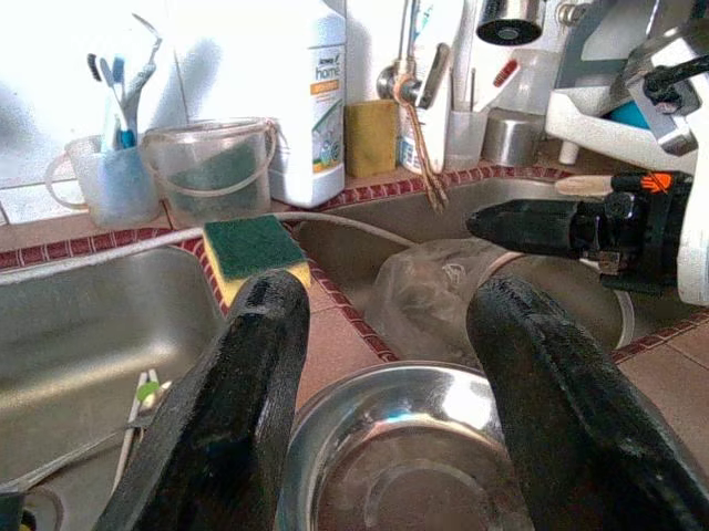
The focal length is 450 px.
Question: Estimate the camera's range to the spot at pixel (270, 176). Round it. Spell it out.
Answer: forty-nine centimetres

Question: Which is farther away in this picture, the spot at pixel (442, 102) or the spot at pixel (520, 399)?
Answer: the spot at pixel (442, 102)

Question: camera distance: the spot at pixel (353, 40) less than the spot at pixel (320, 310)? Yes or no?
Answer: no

